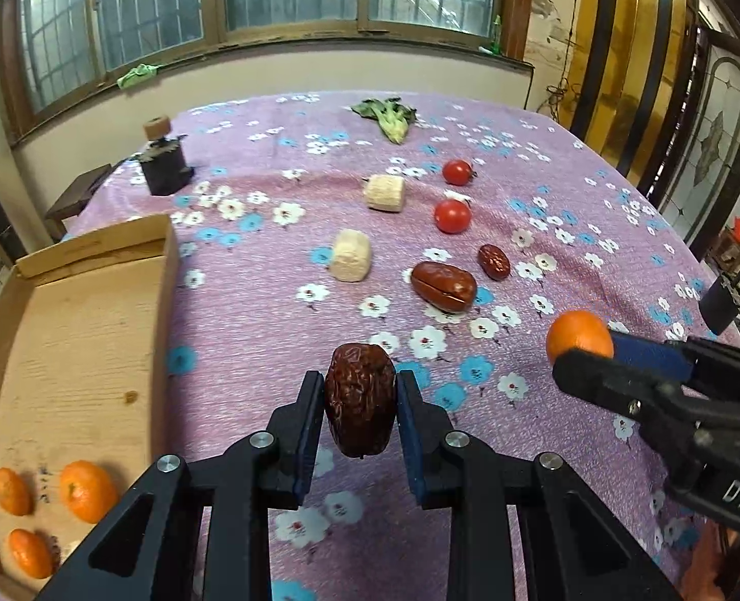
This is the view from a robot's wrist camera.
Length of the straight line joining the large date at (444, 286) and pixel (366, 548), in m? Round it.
0.16 m
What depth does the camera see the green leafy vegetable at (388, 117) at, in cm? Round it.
41 cm
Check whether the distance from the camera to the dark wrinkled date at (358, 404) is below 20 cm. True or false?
True
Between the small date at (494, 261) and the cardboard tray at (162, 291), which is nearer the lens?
The cardboard tray
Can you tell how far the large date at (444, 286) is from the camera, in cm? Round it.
20 cm
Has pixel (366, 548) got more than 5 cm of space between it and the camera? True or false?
True
